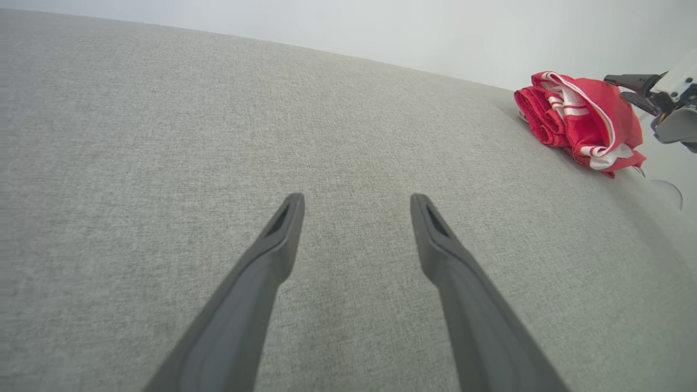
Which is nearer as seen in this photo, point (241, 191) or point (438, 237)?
point (438, 237)

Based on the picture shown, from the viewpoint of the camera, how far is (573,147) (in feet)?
0.997

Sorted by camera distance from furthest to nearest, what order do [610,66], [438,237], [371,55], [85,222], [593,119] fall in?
[610,66]
[371,55]
[593,119]
[85,222]
[438,237]

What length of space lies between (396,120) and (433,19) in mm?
403

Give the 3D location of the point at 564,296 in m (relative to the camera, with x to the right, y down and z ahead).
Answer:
(0.153, 0.077, 0.181)

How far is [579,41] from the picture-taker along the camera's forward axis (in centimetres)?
63.6

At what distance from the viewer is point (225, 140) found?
0.175 metres

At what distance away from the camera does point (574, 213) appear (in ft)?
0.802

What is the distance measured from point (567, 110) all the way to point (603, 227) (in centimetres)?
14.4

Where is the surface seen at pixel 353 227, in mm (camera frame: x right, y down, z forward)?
(4, 24, 160)

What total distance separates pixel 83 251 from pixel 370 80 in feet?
0.934

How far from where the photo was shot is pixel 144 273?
0.374 feet

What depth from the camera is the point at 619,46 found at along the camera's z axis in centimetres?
67.3

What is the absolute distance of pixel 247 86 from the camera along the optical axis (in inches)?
8.83

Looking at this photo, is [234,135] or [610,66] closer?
[234,135]

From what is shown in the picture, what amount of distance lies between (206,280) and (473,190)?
0.197 meters

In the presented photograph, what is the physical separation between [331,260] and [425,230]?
74mm

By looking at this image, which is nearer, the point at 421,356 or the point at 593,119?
the point at 421,356

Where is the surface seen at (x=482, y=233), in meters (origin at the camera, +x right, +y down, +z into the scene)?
(0.097, 0.033, 0.190)

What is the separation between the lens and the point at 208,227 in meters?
0.135

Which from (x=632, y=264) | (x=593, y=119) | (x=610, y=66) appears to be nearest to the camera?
(x=632, y=264)

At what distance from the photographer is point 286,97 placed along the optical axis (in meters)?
0.229

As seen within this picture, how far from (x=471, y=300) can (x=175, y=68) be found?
263 millimetres
